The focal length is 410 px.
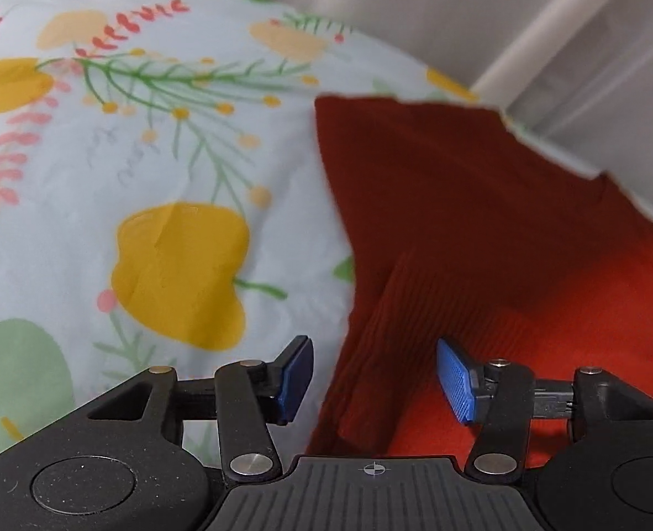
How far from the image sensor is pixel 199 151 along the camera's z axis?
225 millimetres

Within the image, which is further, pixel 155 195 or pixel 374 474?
pixel 155 195

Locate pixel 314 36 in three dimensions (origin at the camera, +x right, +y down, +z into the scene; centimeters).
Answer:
(-1.6, -20.5, 33.0)

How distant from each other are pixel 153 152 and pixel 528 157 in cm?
30.6

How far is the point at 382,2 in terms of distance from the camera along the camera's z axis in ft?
1.118

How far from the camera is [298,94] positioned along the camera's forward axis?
27.9 cm

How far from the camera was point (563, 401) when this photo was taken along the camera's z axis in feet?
0.269

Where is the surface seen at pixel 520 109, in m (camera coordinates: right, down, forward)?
(0.228, -0.186, 0.426)

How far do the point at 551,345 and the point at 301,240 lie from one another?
155mm

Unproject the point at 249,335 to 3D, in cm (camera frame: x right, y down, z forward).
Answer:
(-3.5, 3.2, 18.2)

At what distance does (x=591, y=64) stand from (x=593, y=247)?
0.236 m

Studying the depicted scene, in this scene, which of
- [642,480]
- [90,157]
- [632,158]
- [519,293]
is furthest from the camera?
[632,158]

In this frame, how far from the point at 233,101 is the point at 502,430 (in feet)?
0.823

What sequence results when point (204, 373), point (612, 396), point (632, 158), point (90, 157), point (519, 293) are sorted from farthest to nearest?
point (632, 158) > point (519, 293) > point (90, 157) > point (204, 373) > point (612, 396)

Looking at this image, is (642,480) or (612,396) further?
(612,396)

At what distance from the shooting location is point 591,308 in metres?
0.242

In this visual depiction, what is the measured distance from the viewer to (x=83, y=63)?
0.225 metres

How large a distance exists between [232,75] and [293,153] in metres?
0.082

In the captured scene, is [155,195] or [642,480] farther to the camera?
[155,195]

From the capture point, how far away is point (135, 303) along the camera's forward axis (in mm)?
168

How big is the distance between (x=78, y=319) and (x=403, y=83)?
314 millimetres

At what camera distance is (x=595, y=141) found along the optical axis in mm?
437

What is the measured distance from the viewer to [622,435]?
5.7 centimetres
